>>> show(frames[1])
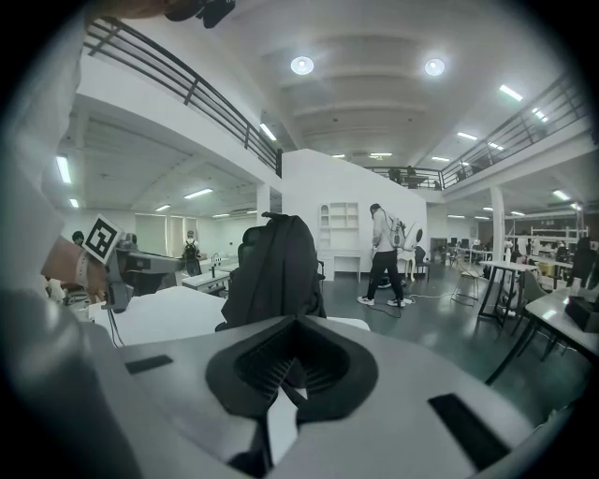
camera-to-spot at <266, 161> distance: 2.75 meters
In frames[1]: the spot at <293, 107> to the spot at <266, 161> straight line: 2.26 meters
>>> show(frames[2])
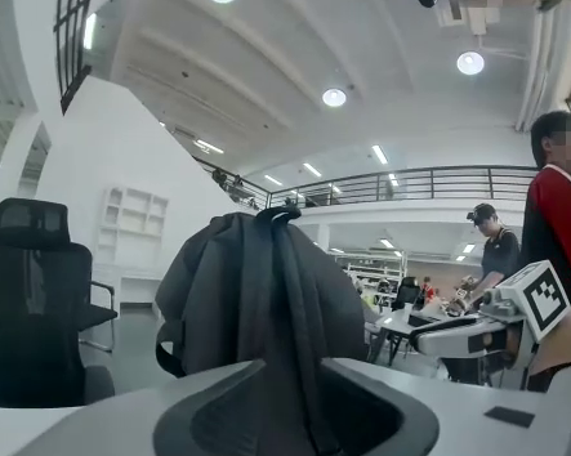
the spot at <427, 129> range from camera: 3.52 meters
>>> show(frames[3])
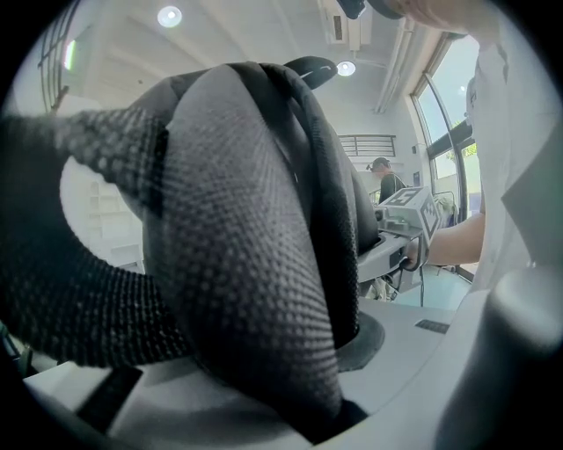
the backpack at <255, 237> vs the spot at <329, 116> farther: the spot at <329, 116>
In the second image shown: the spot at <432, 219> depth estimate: 3.03 meters
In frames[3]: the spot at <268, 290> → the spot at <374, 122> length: 5.19 meters
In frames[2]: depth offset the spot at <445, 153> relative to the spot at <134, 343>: 2.15 meters
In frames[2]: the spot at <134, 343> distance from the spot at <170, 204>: 2.02 meters
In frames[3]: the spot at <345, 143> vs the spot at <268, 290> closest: the spot at <268, 290>
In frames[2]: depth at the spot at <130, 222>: 2.29 meters
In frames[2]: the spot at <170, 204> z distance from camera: 2.78 meters
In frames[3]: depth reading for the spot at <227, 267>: 0.03 meters
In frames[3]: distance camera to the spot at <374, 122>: 2.99 meters
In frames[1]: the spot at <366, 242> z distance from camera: 2.93 meters
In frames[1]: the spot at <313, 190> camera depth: 3.16 meters
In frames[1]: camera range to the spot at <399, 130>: 3.38 meters
